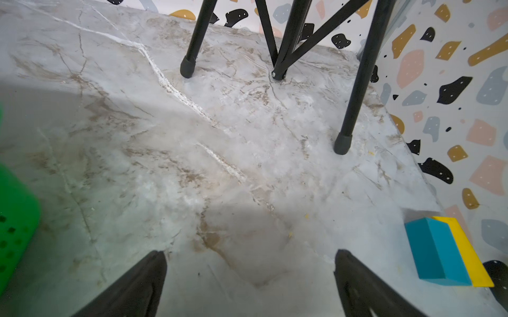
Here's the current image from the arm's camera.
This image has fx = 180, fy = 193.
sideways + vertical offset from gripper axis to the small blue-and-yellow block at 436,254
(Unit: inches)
Right 6.6 in / down 2.2 in
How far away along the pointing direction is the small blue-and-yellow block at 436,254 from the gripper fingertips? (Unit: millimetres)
45 mm
